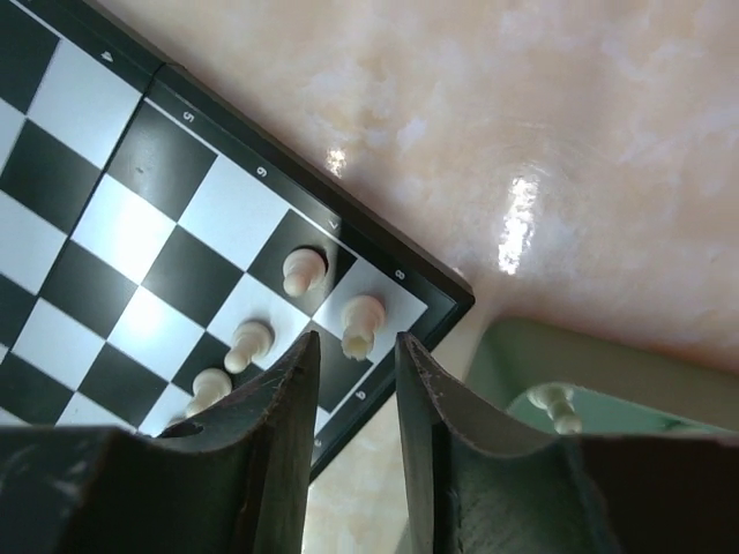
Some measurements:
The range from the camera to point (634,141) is 16.7 centimeters.
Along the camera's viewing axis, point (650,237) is 17.7 centimeters out.
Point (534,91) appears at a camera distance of 16.4 centimeters.
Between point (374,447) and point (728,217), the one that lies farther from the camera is point (374,447).
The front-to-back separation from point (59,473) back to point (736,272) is 14.8 centimeters.
